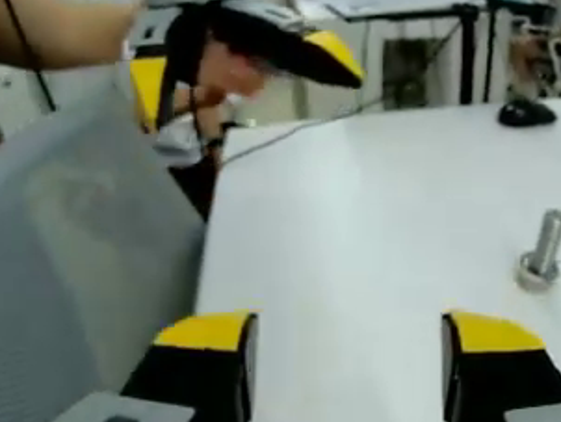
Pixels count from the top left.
- Let me know the depth of the large bolt at column 545, row 248. Reply in plain English.
- Close to 247 mm.
- How distant is the large bolt at column 545, row 248 from the surface at column 407, row 261? Reply in plain English.
- Roughly 117 mm.
- Is the surface at column 405, row 51 nearer the camera than the surface at column 303, row 149, or is it the reverse? Reply in plain English.
- The surface at column 303, row 149 is nearer the lens.
- If you stretched a string from the surface at column 335, row 97 straight to the surface at column 303, row 149, how long would it be? Reply in plain English.
- The distance is about 1929 mm.
- Which is at less depth: the surface at column 437, row 144 or the surface at column 335, row 97? Reply in plain English.
- That would be the surface at column 437, row 144.
- Which object, the surface at column 552, row 67 or the surface at column 424, row 101, has more distance to the camera? Reply in plain English.
- That would be the surface at column 424, row 101.
